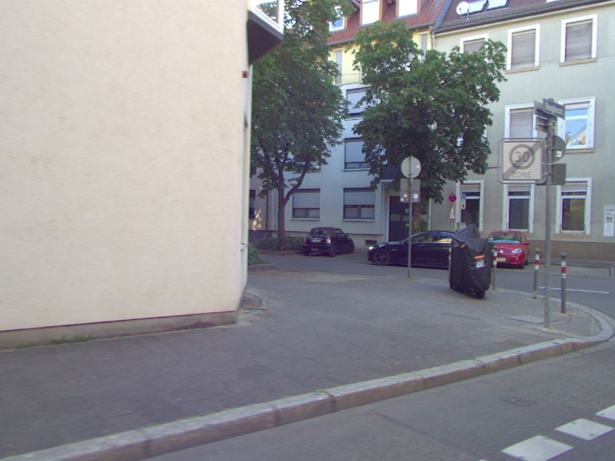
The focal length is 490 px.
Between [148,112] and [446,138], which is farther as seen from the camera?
[446,138]

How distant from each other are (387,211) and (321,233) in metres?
6.77

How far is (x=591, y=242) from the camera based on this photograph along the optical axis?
80.4ft

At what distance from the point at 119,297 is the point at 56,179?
1.48 m

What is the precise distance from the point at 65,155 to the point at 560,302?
9.27 metres

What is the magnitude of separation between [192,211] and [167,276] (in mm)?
852

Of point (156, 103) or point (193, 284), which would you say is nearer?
point (156, 103)

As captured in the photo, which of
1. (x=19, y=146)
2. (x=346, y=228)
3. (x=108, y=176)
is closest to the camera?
(x=19, y=146)

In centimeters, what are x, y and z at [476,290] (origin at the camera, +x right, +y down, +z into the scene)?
(349, 120, 1059)

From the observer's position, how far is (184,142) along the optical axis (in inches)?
243

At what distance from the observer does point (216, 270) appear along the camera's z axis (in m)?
6.54

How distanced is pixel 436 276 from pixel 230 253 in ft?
29.2

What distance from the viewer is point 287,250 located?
25.5 metres

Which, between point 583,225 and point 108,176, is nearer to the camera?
point 108,176

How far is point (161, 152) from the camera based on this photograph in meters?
5.99

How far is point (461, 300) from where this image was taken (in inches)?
387

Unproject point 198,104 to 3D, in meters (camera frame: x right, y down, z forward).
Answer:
(-1.43, -1.57, 6.31)

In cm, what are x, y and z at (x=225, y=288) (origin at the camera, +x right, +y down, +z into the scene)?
(-112, 75, 663)

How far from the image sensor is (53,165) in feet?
17.2

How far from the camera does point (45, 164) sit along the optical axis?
204 inches

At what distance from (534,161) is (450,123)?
13.5m

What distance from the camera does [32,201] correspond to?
16.8ft

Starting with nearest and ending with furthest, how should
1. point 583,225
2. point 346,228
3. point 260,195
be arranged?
point 583,225
point 346,228
point 260,195
